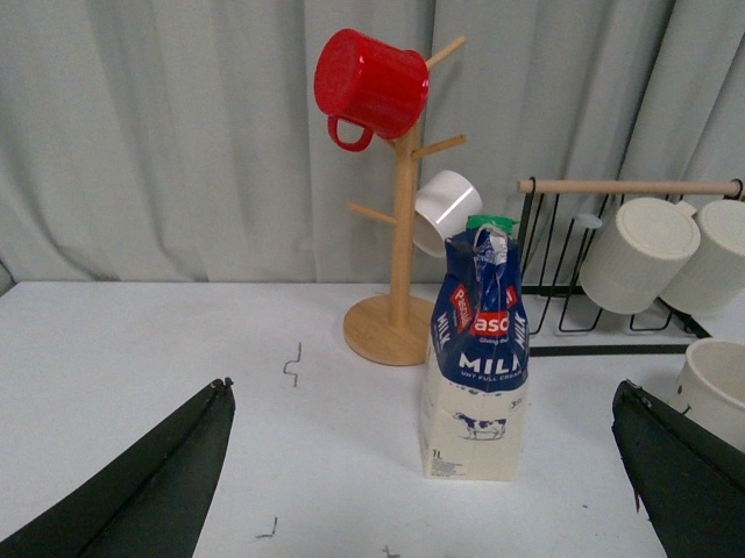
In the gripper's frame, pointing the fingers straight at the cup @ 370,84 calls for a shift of 0.010 m left and 0.027 m up.
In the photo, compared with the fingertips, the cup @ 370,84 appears higher.
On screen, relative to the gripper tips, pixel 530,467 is lower.
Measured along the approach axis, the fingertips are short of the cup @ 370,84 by 0.298 m.
